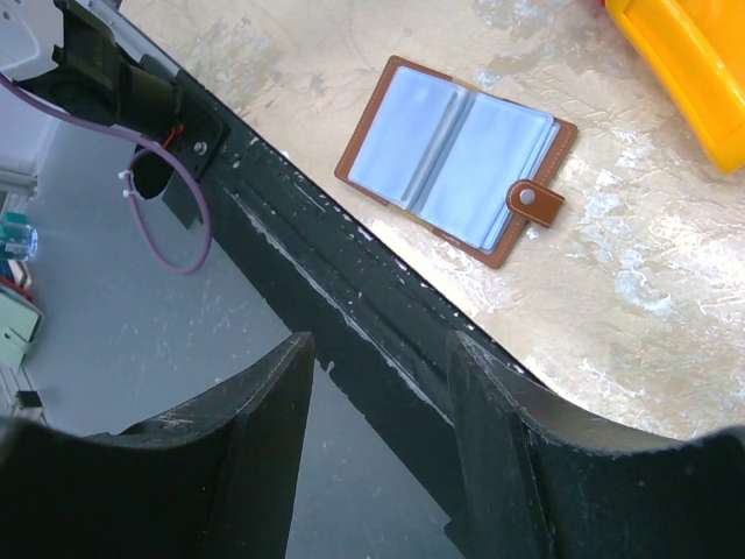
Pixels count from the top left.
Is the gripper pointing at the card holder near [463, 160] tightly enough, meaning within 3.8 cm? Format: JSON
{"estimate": false}
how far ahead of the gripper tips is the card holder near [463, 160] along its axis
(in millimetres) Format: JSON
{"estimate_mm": 187}
